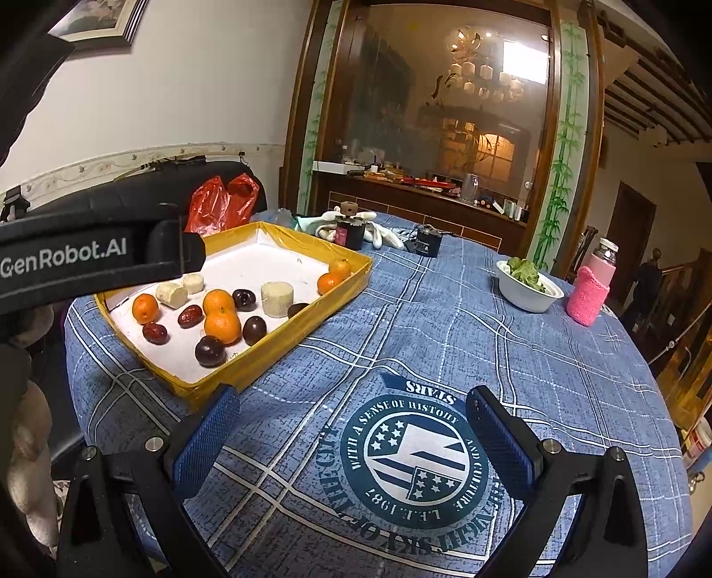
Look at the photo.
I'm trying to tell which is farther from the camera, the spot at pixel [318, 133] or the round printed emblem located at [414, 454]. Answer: the spot at pixel [318, 133]
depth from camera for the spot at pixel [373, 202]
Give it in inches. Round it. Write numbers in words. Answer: fifty-four inches
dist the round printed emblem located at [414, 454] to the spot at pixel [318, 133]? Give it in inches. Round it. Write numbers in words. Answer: sixty-six inches
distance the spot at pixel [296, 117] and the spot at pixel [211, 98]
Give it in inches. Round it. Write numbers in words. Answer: twenty-two inches
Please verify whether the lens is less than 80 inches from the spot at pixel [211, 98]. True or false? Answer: true
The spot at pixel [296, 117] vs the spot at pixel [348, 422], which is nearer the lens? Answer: the spot at pixel [348, 422]
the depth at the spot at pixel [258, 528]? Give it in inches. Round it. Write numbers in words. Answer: four inches
